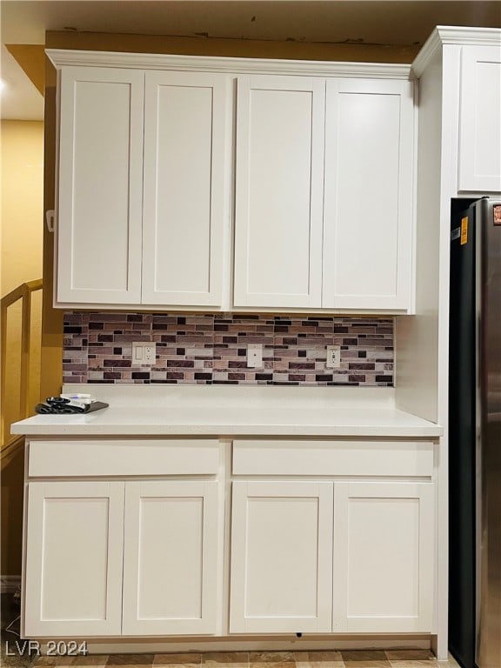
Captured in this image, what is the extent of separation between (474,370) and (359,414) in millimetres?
611

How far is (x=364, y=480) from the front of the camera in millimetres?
2123

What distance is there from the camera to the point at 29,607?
2.04m

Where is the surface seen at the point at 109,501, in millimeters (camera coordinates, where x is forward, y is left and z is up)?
(2059, 539, -638)

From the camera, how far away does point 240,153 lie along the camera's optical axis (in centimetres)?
237

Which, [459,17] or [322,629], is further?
[459,17]

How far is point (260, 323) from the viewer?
271 cm

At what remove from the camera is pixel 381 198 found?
2404 millimetres

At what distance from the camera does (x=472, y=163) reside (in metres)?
2.17

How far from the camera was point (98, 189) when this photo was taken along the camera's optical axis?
2.35 m

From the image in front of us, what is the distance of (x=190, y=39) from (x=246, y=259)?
1.23 metres

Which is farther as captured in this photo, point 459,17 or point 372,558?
point 459,17

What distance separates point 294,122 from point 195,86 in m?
0.46

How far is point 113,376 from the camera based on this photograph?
2660 millimetres

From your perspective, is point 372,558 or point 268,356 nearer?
point 372,558

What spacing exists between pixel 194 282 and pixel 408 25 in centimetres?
163

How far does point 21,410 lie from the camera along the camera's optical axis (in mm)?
3039

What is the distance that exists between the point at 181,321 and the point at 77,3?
5.02 feet

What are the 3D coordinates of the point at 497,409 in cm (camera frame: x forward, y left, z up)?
(198, -91, -28)

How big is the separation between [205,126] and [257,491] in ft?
5.12

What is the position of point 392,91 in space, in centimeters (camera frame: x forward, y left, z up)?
(240, -63, 108)
